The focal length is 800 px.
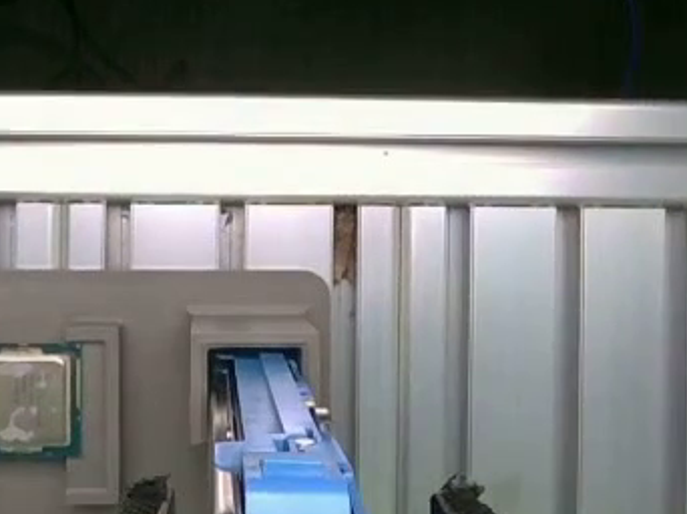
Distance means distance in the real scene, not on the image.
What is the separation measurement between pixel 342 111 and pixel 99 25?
886 millimetres

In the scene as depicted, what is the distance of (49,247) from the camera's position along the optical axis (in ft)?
0.869

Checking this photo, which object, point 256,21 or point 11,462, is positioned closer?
point 11,462

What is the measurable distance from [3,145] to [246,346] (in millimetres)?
113

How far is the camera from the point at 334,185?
11.06 inches

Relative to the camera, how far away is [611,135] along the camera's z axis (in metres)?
0.295

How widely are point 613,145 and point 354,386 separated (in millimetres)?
126

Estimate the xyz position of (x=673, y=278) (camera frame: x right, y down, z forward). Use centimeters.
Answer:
(11.7, 0.7, 30.4)

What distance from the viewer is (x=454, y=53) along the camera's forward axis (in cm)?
113.9

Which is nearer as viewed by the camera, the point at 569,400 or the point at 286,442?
the point at 286,442

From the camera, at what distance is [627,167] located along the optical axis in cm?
29.8

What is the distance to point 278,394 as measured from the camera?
0.177 m

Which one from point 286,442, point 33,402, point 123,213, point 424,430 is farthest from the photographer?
point 424,430

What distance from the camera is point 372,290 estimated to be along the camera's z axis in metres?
0.286

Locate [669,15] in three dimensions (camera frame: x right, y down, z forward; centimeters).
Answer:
(46.7, -35.1, 118.7)

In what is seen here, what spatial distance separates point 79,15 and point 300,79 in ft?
1.056

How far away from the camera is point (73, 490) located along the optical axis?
0.256 m
